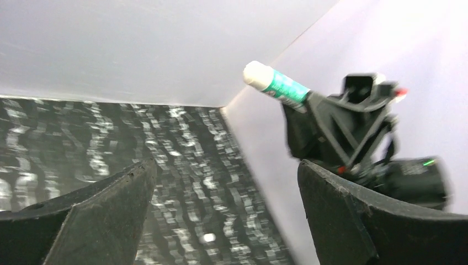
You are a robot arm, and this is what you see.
hand lined up w/ the glue stick to within 20 millimeters? Write 1 for yes and 0 for no.
Answer:
0
Project the fingertip-to-glue stick vector onto the approach axis: how long is it? Use a full sentence.
Answer:
In the pointing direction, the distance still to close between the jaws and the glue stick is 61 millimeters.
